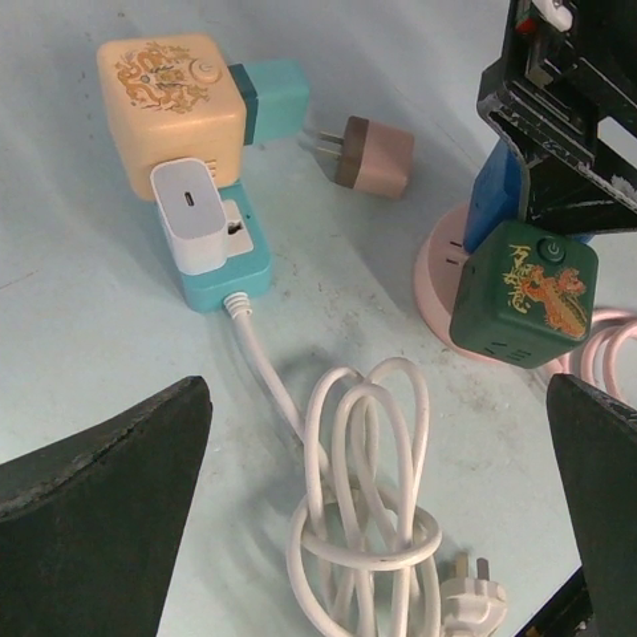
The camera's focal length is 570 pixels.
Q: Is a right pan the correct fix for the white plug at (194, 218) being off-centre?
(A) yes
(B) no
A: B
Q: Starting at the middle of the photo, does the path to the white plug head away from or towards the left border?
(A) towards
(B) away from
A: A
